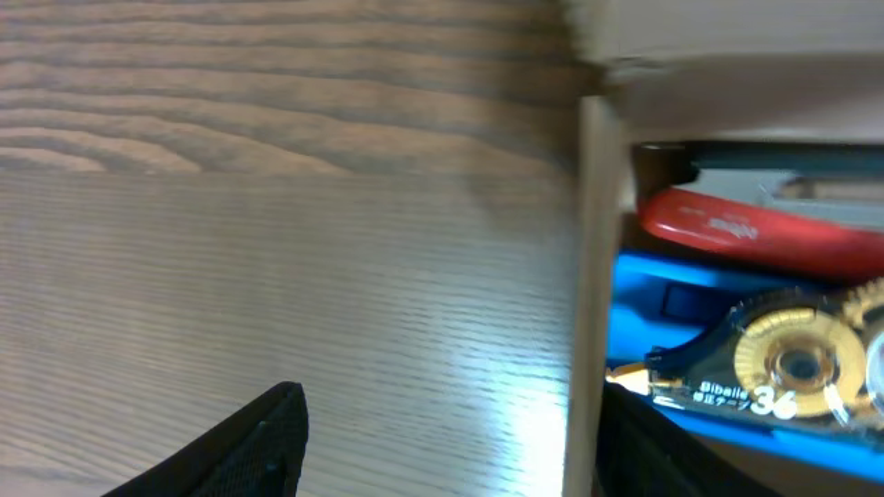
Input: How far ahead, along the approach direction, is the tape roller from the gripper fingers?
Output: 0.020 m
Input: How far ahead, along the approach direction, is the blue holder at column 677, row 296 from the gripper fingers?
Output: 0.051 m
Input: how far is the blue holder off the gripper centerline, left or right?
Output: right by 0.075 m
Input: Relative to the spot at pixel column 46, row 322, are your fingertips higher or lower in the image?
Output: lower
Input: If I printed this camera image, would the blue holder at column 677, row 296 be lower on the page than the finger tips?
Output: no
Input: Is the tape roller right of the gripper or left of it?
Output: right
